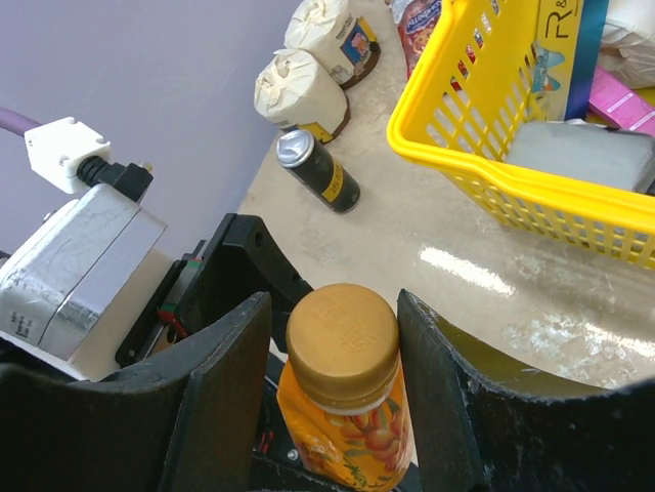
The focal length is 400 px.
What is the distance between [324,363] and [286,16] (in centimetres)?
74.2

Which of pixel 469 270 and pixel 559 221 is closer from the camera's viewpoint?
pixel 559 221

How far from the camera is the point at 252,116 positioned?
732 mm

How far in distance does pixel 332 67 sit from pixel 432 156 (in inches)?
16.35

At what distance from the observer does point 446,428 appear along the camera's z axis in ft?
0.269

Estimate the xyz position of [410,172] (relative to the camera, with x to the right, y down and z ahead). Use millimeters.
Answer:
(108, -114, 577)

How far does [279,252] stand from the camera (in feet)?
0.664

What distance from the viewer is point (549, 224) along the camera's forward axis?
387mm

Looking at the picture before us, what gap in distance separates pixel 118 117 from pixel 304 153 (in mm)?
293

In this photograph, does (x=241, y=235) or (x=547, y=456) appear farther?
(x=241, y=235)

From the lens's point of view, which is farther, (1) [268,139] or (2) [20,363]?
(1) [268,139]

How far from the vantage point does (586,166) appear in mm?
351

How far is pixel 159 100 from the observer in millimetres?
605

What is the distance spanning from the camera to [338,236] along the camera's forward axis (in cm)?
61.3

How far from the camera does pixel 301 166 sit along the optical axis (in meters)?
0.501

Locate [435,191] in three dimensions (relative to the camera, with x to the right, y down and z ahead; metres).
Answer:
(0.136, -0.083, 0.549)

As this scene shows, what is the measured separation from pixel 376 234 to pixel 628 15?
357 millimetres

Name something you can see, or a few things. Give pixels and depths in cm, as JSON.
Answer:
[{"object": "dark can", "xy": [319, 171], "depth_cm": 52.1}]
